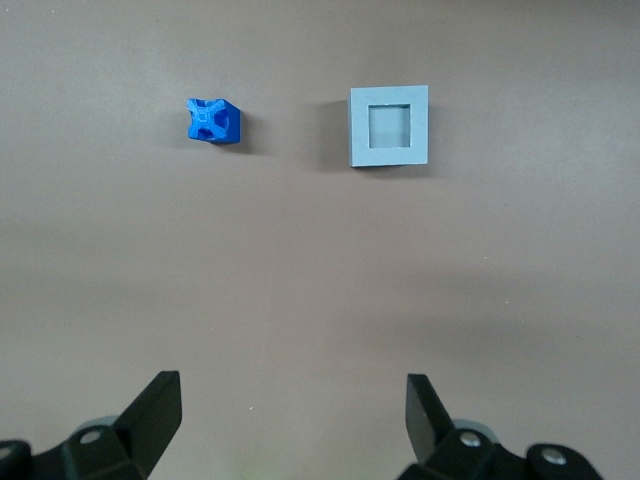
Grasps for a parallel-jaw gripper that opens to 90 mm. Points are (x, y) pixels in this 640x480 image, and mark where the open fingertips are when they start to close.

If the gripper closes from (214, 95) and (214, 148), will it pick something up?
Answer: Yes

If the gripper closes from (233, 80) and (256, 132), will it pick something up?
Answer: No

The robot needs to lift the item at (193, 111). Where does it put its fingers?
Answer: [[201, 95], [226, 146]]

